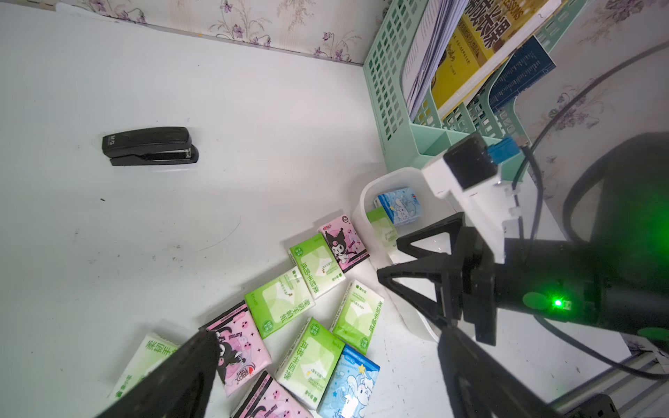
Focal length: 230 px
(1) Quick one: lateral offset from the jaws to the light green pack @ (307, 364)?
Solution: Left: 2.6 cm
(2) How much approach distance remains between the fingertips and the light green pack @ (307, 364)?
Solution: 10.2 cm
(3) How far in the gripper's pointing direction does the blue pack @ (347, 395) lie beyond the fingertips?
Solution: 8.7 cm
(4) Left or right: which way must the jaws travel to line up with the black stapler?
Solution: Left
(5) is the blue pack @ (347, 395) left of the jaws
(yes/no)
Solution: No
(6) sideways offset the box @ (312, 256) vs gripper
Solution: Left: 2.5 cm
(7) Does the TCP fall short of the black stapler after 12 cm along its heading? (yes/no)
Solution: Yes
(8) How far does the arm still need to advance before the fingertips are even with the box @ (312, 256)?
Solution: 19.9 cm
